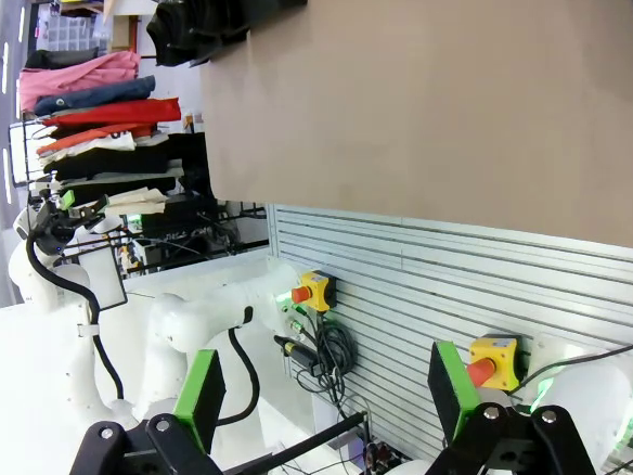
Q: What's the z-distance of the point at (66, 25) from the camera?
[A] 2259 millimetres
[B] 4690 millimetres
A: [B]
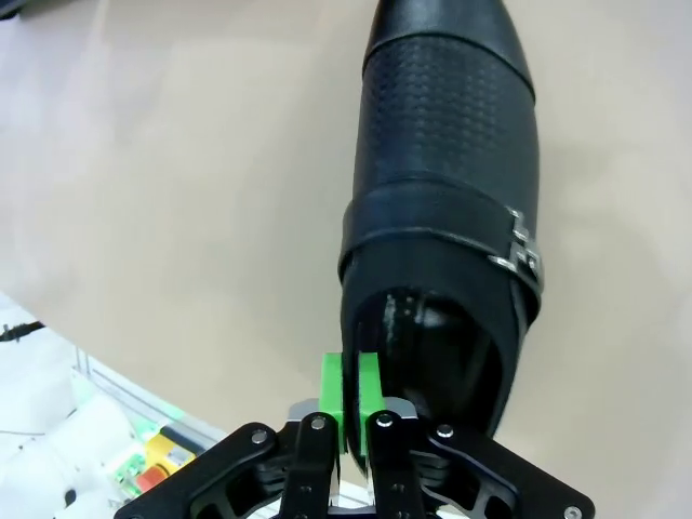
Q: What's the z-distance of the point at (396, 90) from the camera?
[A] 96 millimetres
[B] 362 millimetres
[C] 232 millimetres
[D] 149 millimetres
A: [D]
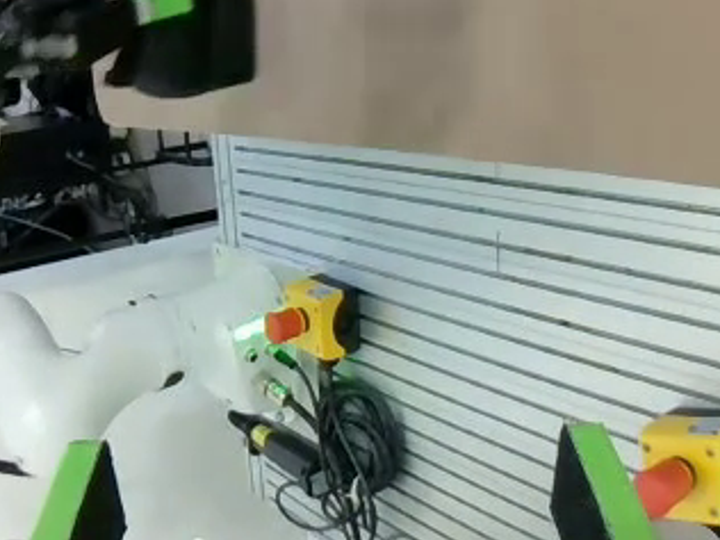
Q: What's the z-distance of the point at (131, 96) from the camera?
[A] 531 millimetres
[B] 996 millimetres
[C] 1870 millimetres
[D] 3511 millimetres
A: [B]
